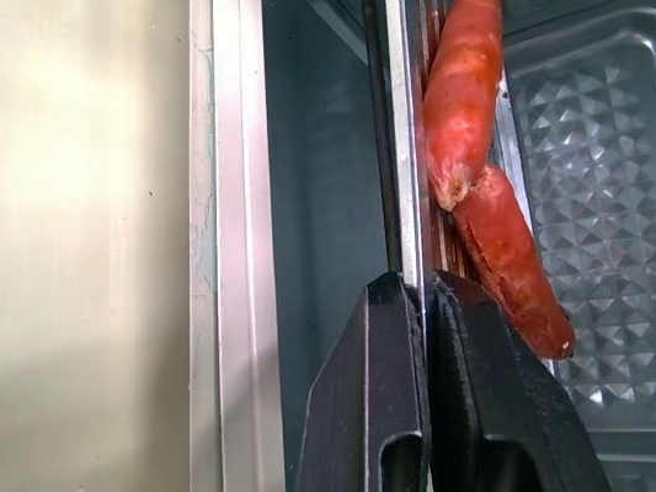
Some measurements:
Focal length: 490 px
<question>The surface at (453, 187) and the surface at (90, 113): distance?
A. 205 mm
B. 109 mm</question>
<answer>B.</answer>
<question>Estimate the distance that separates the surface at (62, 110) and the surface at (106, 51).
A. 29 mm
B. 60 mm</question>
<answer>A.</answer>
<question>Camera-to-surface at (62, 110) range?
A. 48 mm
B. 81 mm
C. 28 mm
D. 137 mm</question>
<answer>D.</answer>
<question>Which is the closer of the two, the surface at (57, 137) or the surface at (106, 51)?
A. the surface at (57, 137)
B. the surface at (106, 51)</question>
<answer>A.</answer>
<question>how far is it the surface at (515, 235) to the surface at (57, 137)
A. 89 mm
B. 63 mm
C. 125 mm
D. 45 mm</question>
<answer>C.</answer>
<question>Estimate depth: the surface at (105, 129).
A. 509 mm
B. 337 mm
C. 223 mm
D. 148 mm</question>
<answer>D.</answer>
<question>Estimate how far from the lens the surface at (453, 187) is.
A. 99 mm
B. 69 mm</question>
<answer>A.</answer>
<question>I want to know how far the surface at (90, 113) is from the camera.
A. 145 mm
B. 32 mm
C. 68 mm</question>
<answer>A.</answer>
